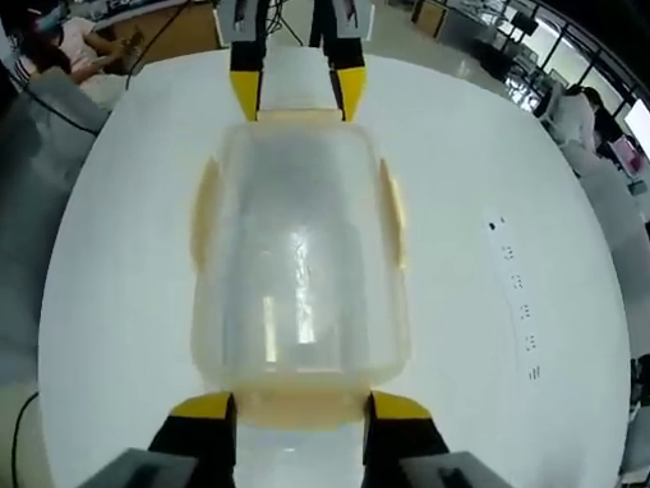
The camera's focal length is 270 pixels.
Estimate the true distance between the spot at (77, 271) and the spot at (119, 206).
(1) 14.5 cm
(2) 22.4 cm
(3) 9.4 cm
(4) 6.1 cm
3
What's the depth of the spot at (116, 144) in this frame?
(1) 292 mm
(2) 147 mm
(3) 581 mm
1
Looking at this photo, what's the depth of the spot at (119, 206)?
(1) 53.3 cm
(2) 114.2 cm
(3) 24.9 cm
3
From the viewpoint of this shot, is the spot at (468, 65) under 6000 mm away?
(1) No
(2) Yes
2
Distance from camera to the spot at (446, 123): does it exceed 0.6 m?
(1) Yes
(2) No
2
